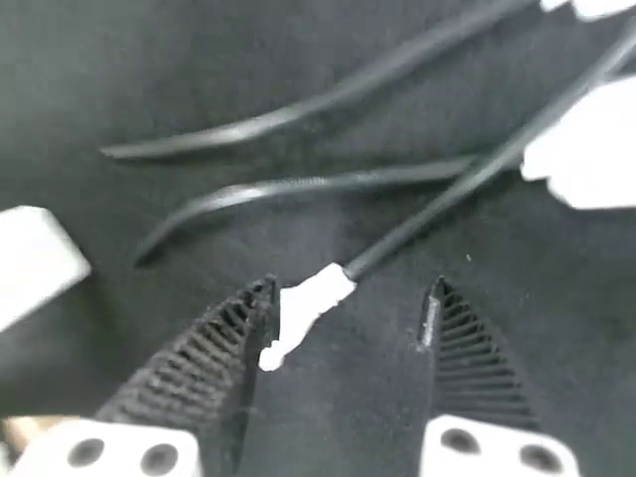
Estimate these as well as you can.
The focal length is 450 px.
Query: Please compute the straight-line distance between the point at [581, 104] and the plug near [303, 299].
Result: 95 mm.
Query: what is distance of the point at [238, 149] to the camera
Result: 138 mm.
Query: How far back from the lens is the plug near [303, 299]?
Result: 150 mm.
Query: Which one's further back, the point at [154, 321] or the point at [581, 104]?
Result: The point at [154, 321].
Query: For this image, determine the depth of the point at [604, 431].
Result: 146 mm.
Query: Depth estimate for the point at [222, 198], please.
Result: 144 mm.
Query: I want to know how far the point at [154, 321] is from the point at [238, 149].
Result: 72 mm.
Query: the camera and the point at [341, 388] less than 250 mm apart?
Result: Yes.
